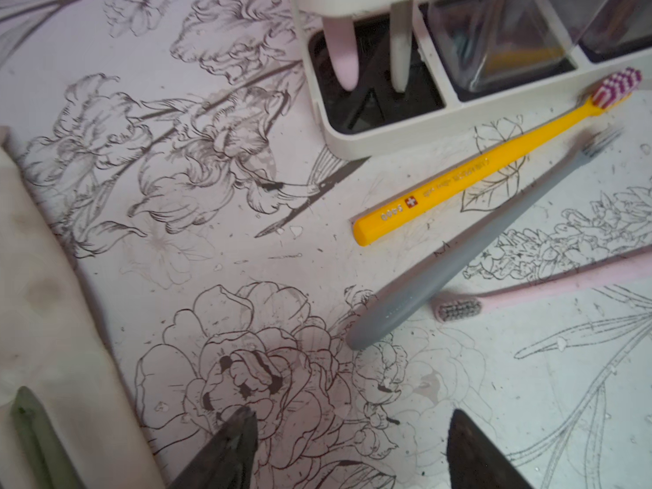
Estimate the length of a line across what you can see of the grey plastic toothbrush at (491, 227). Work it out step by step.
True size: about 19.2 cm
Edges: (348, 344), (614, 128)
Size in the image = sqrt((614 - 348)^2 + (344 - 128)^2) = 343 px
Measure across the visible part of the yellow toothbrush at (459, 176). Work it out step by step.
True size: about 17.9 cm
Edges: (354, 237), (641, 74)
Size in the image = sqrt((641 - 354)^2 + (237 - 74)^2) = 330 px
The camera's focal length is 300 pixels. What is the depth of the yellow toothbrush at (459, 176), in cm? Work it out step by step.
Distance from the camera = focal length * true size / size in the image = 300 * 17.9 / 330 = 16.3 cm
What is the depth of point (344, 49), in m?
0.157
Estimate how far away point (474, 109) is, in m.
0.167
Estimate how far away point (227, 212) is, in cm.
17.5
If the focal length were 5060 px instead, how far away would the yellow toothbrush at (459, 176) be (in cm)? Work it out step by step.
Distance from the camera = focal length * true size / size in the image = 5060 * 17.9 / 330 = 274.5 cm
